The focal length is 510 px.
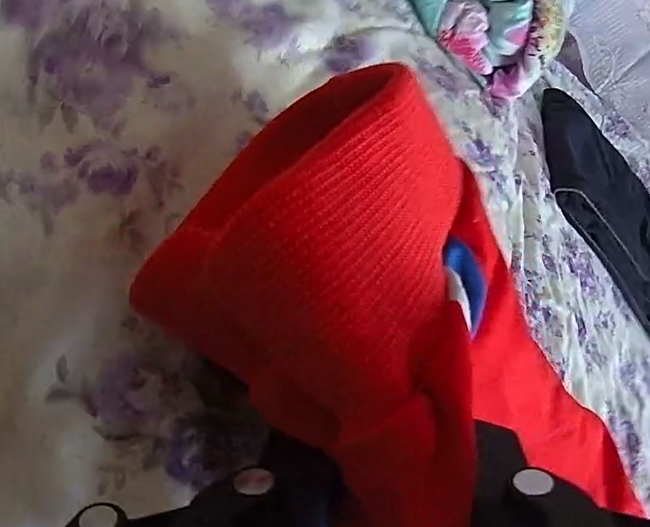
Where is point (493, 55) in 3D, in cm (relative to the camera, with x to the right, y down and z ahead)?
(13.4, -17.1, 37.5)

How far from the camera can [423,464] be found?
0.079m

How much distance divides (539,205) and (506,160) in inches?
2.51

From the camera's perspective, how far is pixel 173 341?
0.114 metres

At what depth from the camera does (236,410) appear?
0.116m

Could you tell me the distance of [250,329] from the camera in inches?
3.35

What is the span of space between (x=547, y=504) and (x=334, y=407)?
0.039 meters

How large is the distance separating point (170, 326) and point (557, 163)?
0.474 m

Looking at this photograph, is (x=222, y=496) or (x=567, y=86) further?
(x=567, y=86)

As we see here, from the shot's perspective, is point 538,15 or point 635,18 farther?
point 635,18

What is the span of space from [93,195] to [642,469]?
1.312 ft

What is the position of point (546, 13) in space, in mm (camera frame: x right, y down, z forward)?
(168, -198, 337)

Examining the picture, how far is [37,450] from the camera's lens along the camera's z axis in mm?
81

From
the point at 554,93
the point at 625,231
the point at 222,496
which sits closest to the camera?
the point at 222,496

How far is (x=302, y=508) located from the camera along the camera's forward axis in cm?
7.6

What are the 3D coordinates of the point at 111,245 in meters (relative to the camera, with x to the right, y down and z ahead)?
(-0.051, -0.004, 0.113)

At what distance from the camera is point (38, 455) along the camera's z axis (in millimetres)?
80

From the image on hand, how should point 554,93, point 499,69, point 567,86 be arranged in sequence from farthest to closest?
1. point 567,86
2. point 554,93
3. point 499,69

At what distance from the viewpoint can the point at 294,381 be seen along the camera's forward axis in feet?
0.286

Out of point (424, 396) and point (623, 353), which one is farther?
point (623, 353)

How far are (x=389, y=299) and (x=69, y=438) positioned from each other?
0.222ft

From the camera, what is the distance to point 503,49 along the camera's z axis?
0.365 m

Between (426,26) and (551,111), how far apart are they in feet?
0.883
